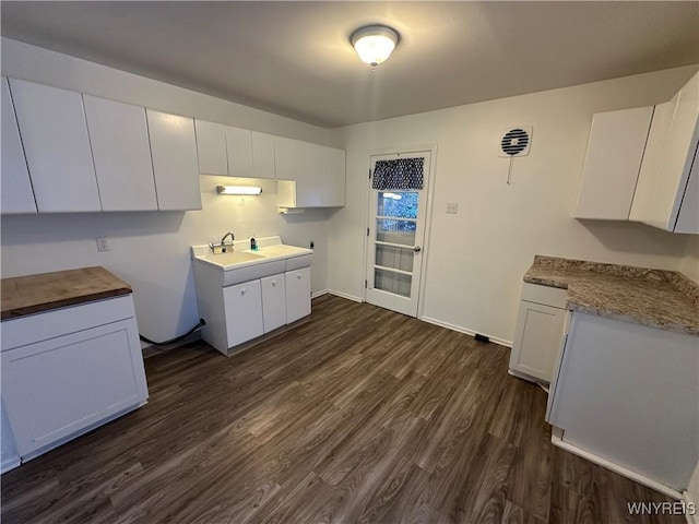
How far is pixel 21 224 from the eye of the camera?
1.91 meters

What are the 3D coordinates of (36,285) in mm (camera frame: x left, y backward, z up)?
(2036, -1821, -153)

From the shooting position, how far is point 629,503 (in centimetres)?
148

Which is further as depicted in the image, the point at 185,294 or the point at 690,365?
the point at 185,294

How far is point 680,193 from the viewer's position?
4.67ft

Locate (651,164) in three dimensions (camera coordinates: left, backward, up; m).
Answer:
(-1.97, -1.82, 0.64)

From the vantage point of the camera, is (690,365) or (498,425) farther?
(498,425)

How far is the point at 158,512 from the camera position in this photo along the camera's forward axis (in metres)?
1.39

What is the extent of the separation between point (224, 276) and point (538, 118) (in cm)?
315

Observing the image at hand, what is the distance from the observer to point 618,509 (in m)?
1.45

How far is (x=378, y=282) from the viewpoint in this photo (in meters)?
4.00

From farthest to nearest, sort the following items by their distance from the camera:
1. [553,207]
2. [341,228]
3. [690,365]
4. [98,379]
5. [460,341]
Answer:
[341,228], [460,341], [553,207], [98,379], [690,365]

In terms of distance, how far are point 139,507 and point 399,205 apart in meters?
3.37

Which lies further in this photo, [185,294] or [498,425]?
[185,294]

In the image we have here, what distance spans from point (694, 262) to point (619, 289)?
1.66 ft

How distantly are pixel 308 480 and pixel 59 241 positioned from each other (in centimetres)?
241

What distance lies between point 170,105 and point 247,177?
2.78 feet

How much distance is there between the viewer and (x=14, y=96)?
1625 millimetres

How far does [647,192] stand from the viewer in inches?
72.1

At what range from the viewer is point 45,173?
1777mm

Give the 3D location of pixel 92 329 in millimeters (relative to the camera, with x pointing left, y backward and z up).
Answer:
(1607, -1748, -420)

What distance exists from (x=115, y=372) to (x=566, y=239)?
3.68 meters

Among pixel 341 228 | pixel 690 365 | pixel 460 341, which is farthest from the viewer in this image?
pixel 341 228
